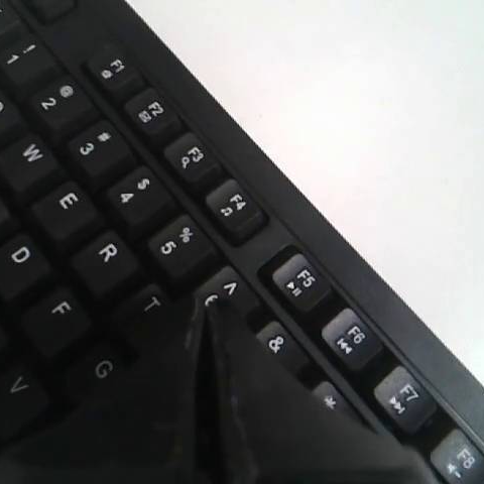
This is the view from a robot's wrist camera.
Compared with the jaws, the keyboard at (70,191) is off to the left.
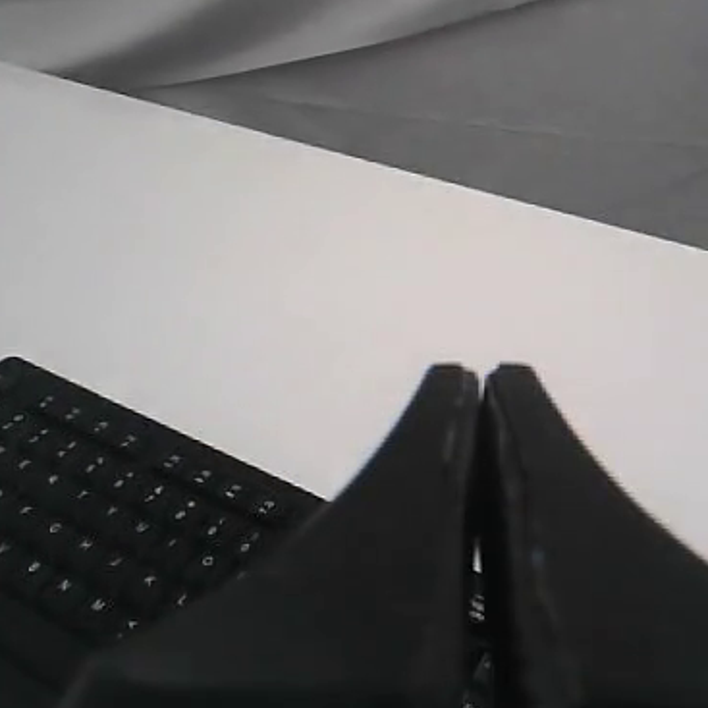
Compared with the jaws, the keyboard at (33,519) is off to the left.
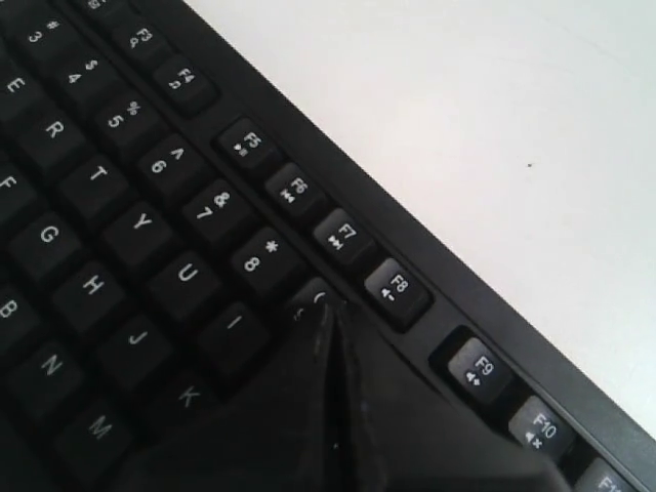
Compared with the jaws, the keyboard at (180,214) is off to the left.
